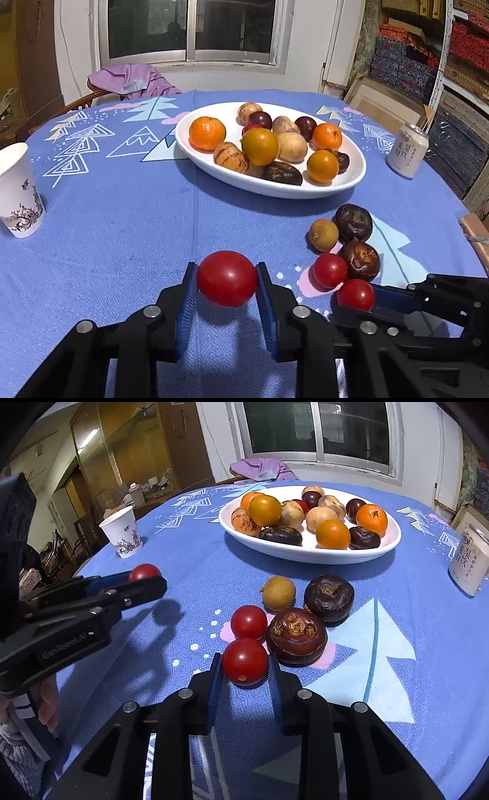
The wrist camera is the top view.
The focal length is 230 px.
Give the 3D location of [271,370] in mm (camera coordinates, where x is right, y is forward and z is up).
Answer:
(20, 113, -108)

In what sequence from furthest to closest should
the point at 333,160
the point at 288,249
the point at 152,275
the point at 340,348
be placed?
the point at 333,160 > the point at 288,249 > the point at 152,275 > the point at 340,348

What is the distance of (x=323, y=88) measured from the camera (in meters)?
1.39

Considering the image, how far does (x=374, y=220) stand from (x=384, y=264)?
0.210 ft

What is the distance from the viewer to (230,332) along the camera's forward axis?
13.0cm

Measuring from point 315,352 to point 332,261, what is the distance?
0.11m

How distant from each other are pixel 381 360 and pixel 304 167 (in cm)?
25.2

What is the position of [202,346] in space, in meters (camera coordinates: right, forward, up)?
(-0.025, 0.120, -0.094)

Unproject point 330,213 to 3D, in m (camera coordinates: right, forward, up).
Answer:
(0.095, 0.233, -0.015)

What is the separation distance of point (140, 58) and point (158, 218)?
136.6 centimetres

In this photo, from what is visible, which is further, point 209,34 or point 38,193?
point 209,34

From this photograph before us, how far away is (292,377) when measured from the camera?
10.9 cm

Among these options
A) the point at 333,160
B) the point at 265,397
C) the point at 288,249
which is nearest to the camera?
the point at 265,397

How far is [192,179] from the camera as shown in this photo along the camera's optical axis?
0.25 meters

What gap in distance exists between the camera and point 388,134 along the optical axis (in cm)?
46.3

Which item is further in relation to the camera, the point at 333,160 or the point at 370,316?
the point at 333,160

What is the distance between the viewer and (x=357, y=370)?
51 mm

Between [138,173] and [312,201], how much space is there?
204 millimetres

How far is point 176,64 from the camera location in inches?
43.66

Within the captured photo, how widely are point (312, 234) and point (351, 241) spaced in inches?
1.45

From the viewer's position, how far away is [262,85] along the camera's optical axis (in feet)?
4.31

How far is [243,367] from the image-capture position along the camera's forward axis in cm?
11.2

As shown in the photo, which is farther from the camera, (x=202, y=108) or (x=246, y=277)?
(x=202, y=108)
